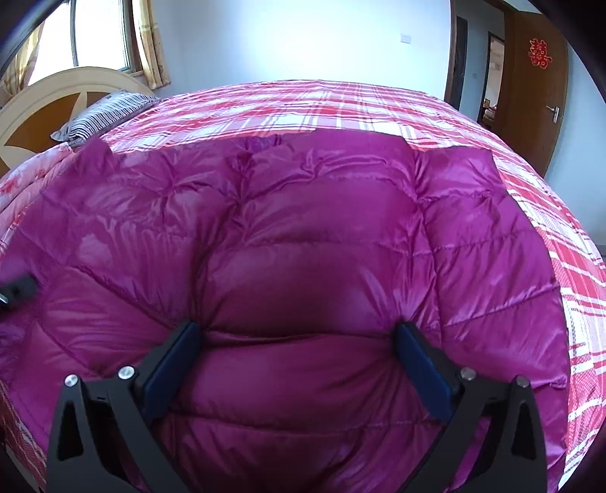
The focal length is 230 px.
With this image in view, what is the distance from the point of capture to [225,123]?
1.219 feet

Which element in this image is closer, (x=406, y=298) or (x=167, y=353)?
(x=167, y=353)

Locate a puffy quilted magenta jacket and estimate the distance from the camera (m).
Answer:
[303, 235], 0.118 m

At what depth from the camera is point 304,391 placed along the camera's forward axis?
3.01 inches

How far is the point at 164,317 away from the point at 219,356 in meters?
0.04

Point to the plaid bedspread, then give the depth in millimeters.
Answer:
(379, 110), 415 millimeters

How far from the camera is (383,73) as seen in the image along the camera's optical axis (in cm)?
144.1

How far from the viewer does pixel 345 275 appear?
105 millimetres

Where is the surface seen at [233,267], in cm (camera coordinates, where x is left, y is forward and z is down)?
(3.0, 11.0, 0.4)

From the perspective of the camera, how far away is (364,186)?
0.14 m

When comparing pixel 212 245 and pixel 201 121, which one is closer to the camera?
pixel 212 245

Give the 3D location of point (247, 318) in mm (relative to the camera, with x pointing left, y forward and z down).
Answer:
(22, 99, 26)

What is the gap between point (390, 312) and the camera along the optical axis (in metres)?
0.10

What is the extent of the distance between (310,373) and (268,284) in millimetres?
43

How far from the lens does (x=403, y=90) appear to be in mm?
764

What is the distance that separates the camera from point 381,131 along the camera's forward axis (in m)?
0.31

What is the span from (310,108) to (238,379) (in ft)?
1.59

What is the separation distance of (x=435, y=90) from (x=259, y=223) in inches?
93.59

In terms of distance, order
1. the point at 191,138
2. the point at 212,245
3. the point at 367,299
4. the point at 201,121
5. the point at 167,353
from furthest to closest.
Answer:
the point at 201,121 > the point at 191,138 > the point at 212,245 > the point at 367,299 > the point at 167,353
